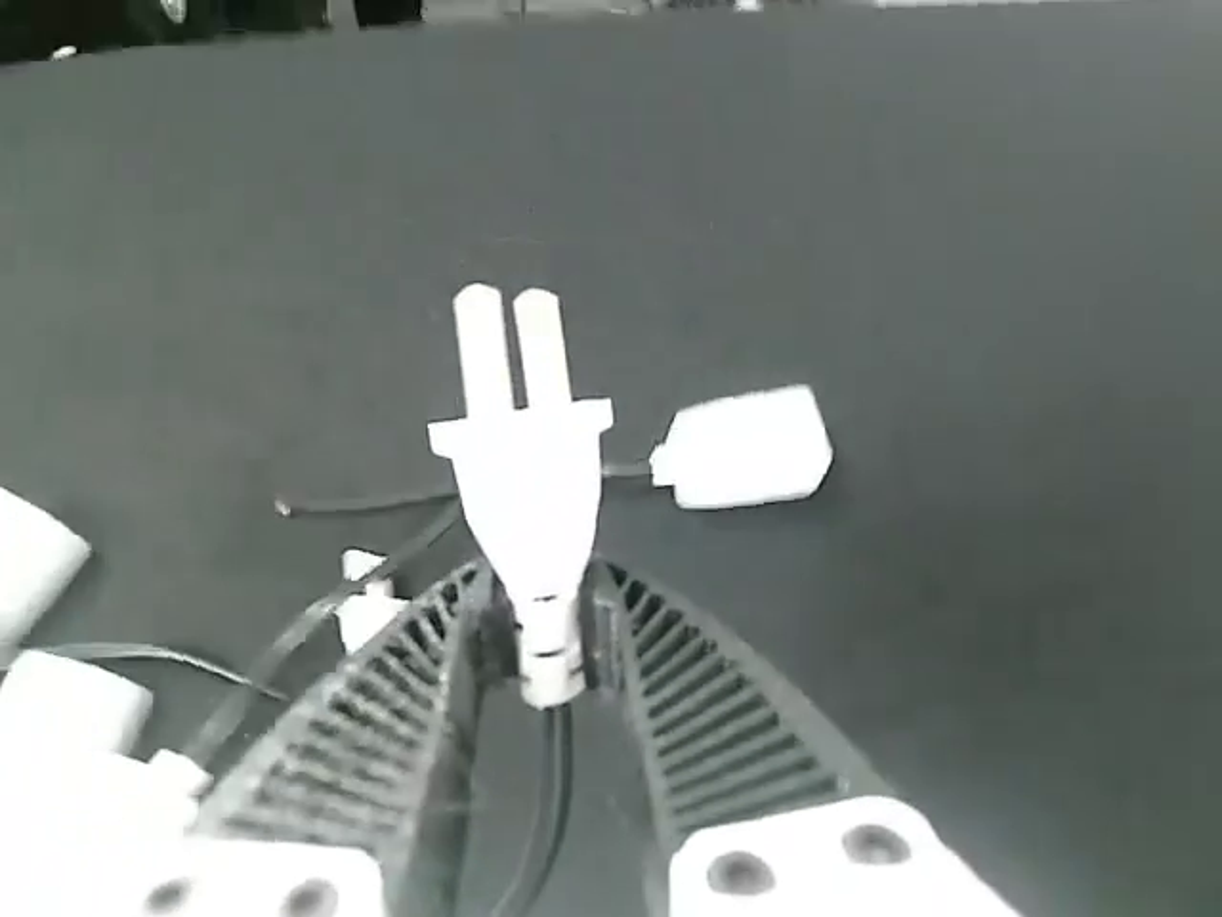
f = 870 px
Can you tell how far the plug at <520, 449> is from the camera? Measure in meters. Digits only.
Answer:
0.110
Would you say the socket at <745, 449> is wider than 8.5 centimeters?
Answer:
No
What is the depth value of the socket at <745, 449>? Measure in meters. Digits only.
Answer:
0.285
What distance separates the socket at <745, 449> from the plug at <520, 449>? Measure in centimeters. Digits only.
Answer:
18.4
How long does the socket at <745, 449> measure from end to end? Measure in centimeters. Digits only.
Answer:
6.0
